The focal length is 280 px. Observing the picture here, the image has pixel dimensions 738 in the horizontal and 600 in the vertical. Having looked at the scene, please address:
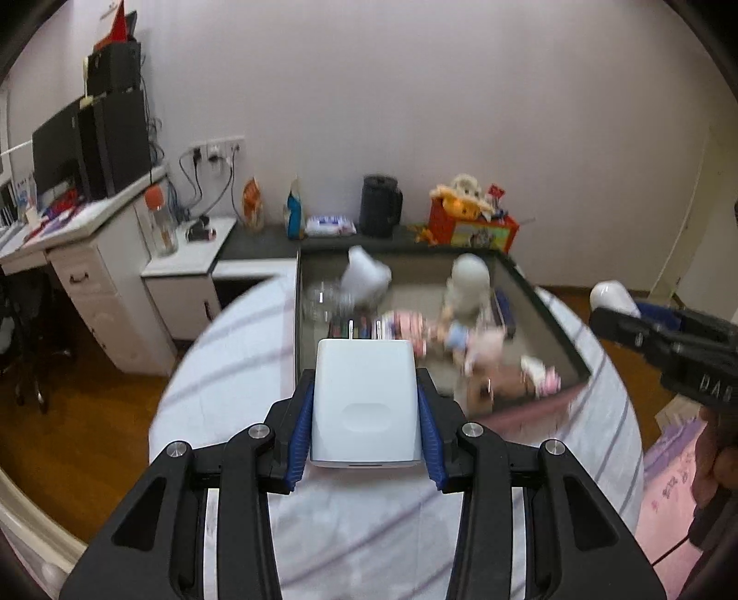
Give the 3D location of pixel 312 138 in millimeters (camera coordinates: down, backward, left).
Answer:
(-624, -937, 185)

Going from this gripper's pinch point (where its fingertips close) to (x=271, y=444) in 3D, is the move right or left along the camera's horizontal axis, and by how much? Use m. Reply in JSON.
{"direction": "left", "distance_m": 0.025}

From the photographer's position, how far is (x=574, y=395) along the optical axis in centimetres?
22.2

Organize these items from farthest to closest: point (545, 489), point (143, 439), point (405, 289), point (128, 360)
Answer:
point (128, 360)
point (143, 439)
point (405, 289)
point (545, 489)

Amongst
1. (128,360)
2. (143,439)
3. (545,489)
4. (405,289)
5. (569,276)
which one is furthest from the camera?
(569,276)

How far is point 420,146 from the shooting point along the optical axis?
0.990 m

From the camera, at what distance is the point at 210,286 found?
87.7cm

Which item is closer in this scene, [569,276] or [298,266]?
[298,266]

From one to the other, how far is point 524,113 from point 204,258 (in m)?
1.418

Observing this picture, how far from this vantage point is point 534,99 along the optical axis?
0.824 meters

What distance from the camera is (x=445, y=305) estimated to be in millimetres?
344

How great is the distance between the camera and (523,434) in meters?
0.224

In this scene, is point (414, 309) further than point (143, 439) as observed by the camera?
No

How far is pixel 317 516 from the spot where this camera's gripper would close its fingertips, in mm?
134

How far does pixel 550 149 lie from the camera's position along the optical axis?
98.1cm

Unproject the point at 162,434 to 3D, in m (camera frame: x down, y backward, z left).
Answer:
(0.121, -0.196, 0.186)

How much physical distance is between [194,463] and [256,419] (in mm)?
178

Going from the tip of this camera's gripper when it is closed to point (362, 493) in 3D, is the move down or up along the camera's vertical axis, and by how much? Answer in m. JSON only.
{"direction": "down", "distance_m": 0.112}

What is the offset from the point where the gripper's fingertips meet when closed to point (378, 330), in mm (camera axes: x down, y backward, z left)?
(-8, -156, -17)

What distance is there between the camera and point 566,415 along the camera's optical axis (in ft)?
0.774

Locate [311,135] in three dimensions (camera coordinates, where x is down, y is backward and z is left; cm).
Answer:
(-63.5, -92.6, 19.1)

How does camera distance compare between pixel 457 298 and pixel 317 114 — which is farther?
pixel 317 114

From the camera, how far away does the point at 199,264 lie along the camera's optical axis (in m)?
0.845

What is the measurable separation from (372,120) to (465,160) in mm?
426

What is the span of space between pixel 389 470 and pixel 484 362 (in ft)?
0.451

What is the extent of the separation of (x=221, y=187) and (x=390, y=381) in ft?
3.900

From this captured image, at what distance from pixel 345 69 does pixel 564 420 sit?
3.730 feet
